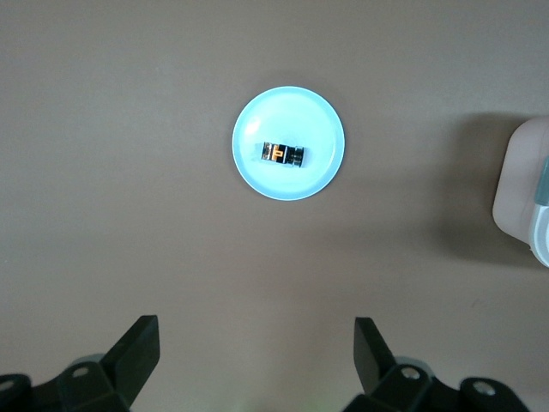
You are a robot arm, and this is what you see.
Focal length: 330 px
Question: Is the blue plate located at x=292, y=116 more than 30 cm in width?
Answer: No.

Question: Can you tell how far the white container located at x=521, y=203 is from the camera, in centimeters?
Answer: 48.6 cm from the camera.

